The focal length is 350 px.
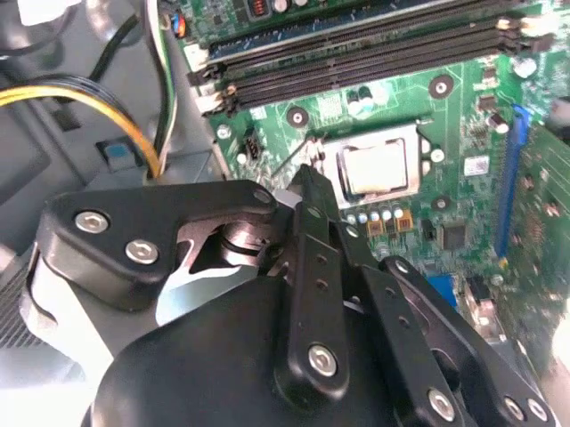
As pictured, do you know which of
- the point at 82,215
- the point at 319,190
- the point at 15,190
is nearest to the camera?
the point at 82,215

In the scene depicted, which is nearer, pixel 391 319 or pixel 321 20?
pixel 391 319

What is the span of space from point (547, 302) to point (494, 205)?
0.208ft

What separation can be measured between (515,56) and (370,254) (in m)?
0.115

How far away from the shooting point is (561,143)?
0.149 metres

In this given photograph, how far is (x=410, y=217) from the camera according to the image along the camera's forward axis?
0.221 meters

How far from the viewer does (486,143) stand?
194 mm

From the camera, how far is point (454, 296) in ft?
0.802

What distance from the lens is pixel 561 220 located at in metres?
0.157

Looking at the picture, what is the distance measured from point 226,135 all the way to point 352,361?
6.07 inches

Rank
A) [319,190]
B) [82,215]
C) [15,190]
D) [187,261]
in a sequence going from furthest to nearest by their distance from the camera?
[15,190]
[319,190]
[187,261]
[82,215]

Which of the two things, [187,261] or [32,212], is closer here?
[187,261]

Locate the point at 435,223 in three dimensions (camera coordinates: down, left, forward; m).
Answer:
(0.009, -0.099, 0.231)

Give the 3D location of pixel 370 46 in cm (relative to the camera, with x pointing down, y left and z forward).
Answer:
(-7.9, -4.1, 16.8)

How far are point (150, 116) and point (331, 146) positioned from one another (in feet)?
0.362

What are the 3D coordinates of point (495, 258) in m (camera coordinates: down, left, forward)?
(0.034, -0.149, 0.245)

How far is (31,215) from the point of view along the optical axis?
206 millimetres

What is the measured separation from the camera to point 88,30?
0.185m

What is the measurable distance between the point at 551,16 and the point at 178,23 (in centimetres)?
15.5

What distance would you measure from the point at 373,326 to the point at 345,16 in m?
0.125

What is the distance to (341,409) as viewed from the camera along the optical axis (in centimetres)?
6.4

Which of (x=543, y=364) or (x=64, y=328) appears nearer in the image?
(x=64, y=328)

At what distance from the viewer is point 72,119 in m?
0.217
